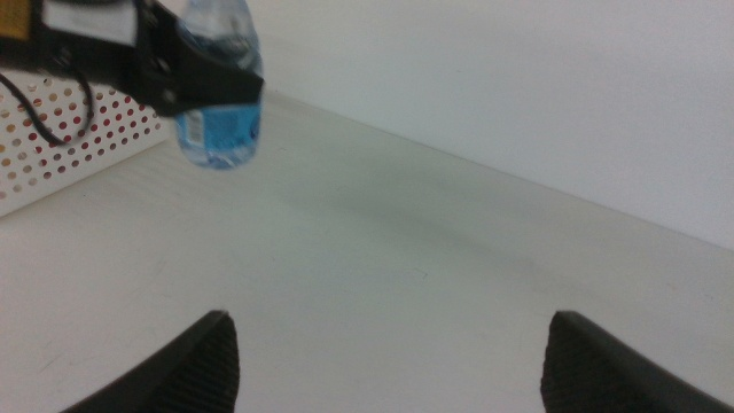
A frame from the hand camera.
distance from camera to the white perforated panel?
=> About 54.7 cm from the camera.
